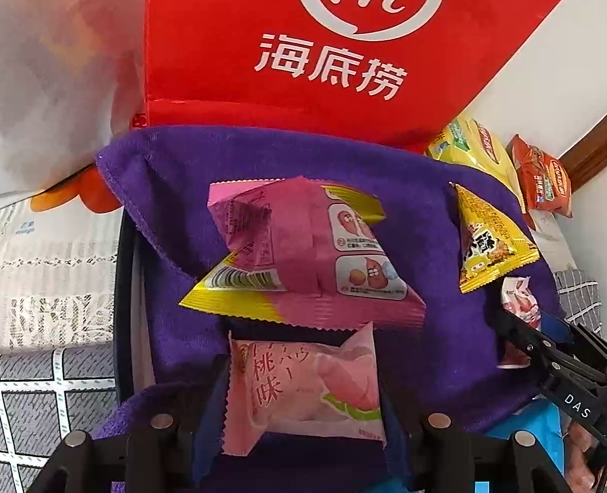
What is the Euclidean distance between the yellow triangular packet seen at (487, 243) and the pink-and-yellow packet seen at (304, 247) (inches)?
6.5 inches
How much extra distance from the camera does the red Haidilao bag seen at (328, 29) have compared with the pink peach snack packet seen at (304, 391) (inches)?
2.0 inches
From the camera, how far is the yellow triangular packet seen at (487, 243) (inches)?
8.0 inches
Which object has the greater depth, the spot at pixel (43, 339) or the spot at pixel (423, 433)?
the spot at pixel (43, 339)
how far away is the purple towel seen at (427, 337) from the camera in this shot
Use inches.
7.3 inches
The pink-and-yellow packet seen at (304, 247) is how far from the camera (inches)?
4.5 inches
Pick the farther one: the spot at pixel (398, 403) or the spot at pixel (208, 230).
the spot at pixel (208, 230)
